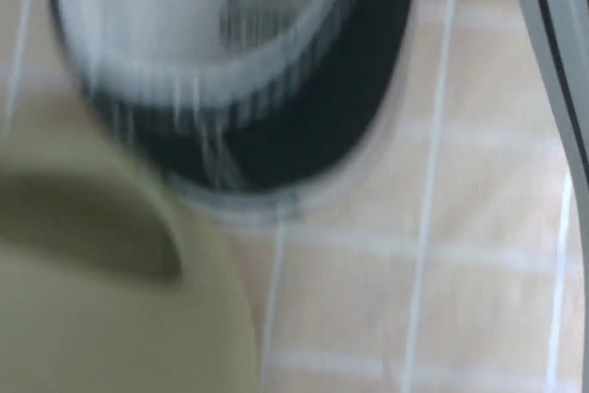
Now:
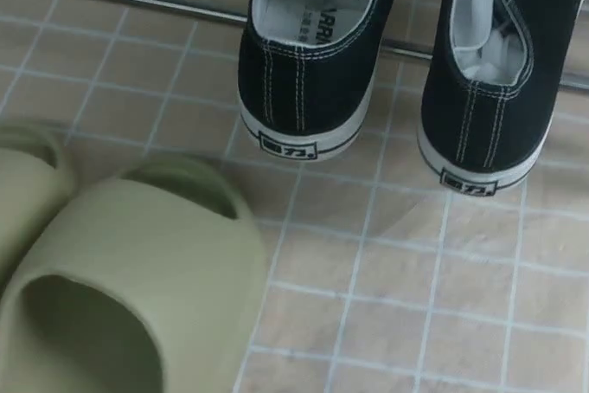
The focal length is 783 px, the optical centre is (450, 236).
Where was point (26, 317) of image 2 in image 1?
out of view
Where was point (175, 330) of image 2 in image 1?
out of view
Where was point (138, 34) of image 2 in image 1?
out of view
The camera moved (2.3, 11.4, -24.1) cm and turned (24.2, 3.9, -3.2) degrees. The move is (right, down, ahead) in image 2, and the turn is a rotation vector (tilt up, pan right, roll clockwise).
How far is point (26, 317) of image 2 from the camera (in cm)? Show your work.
Same point in image 1: out of view, so can't triangulate
Depth ≈ 38.6 cm
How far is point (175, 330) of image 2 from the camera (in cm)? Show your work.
Same point in image 1: out of view, so can't triangulate
Depth ≈ 37.6 cm
